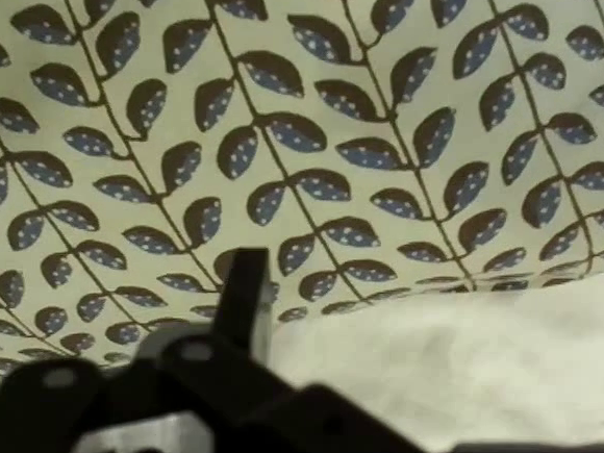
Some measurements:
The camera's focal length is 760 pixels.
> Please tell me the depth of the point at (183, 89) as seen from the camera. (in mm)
The point at (183, 89) sits about 242 millimetres away.
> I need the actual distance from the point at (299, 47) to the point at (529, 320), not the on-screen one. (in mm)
It comes to 194 millimetres.
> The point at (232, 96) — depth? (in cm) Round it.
Roughly 24 centimetres from the viewpoint.
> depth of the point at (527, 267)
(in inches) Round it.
11 inches.
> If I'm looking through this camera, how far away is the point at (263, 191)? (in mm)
About 256 millimetres.
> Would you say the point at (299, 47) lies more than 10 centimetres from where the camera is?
Yes.
